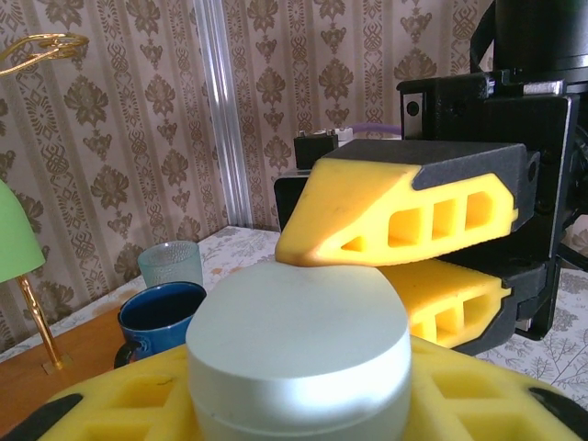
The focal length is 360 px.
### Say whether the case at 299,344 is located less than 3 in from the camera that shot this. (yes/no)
Yes

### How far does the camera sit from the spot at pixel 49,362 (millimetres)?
About 401 mm

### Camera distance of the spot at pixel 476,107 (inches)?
About 4.8 in

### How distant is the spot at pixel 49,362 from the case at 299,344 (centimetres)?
About 46.6 cm

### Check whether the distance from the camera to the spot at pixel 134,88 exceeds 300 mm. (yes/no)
Yes

